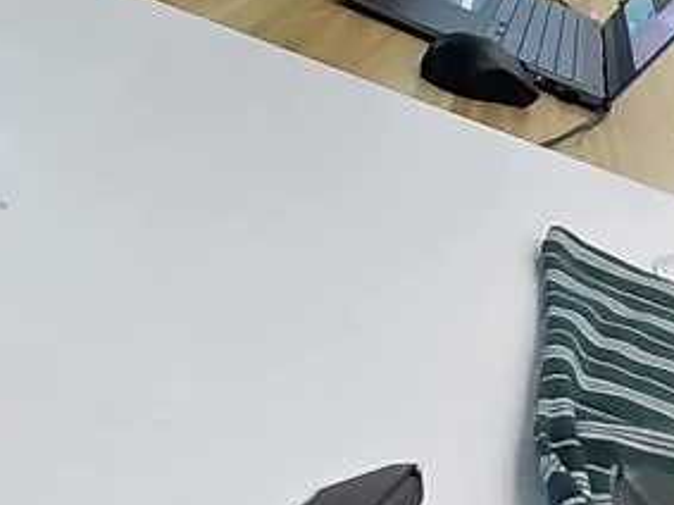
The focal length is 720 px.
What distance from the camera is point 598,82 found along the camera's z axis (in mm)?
636

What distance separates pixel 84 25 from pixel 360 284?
23.4 cm

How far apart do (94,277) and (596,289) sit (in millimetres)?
214

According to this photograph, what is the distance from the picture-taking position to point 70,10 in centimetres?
46.1

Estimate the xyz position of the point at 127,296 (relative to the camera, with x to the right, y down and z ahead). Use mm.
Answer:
(-71, 17, 272)

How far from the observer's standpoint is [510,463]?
9.28 inches

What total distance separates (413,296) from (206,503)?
5.34 inches

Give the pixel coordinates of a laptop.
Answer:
(668, 1)

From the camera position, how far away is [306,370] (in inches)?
10.14

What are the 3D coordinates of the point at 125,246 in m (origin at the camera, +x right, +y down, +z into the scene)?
(-0.076, 0.000, 0.296)

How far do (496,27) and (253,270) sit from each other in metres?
0.470

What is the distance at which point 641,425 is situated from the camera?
0.850 ft

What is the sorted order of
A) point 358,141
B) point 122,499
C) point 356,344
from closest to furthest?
point 122,499 < point 356,344 < point 358,141

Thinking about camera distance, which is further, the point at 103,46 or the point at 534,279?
the point at 103,46

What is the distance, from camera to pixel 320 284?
0.303m

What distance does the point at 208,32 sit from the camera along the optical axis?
488 millimetres

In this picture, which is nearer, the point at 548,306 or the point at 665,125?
the point at 548,306

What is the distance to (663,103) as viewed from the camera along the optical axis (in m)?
0.668

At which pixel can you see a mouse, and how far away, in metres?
(482, 70), 0.540 metres
